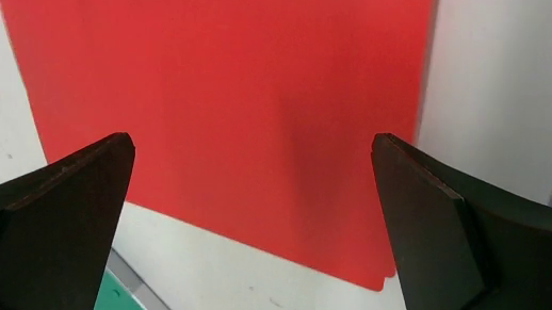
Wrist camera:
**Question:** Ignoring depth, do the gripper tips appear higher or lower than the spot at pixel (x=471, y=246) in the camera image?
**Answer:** higher

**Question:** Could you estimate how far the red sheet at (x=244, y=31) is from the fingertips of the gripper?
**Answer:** 10.8 centimeters

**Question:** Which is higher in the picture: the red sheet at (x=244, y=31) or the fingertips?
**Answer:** the red sheet at (x=244, y=31)

